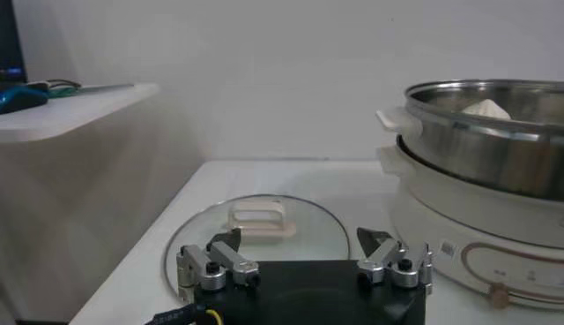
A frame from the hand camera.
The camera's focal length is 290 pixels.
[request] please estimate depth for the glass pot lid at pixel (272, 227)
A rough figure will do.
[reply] 438 mm
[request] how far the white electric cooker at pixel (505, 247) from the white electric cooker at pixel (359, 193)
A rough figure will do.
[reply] 294 mm
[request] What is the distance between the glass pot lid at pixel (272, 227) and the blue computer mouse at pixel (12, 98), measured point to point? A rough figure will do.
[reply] 407 mm
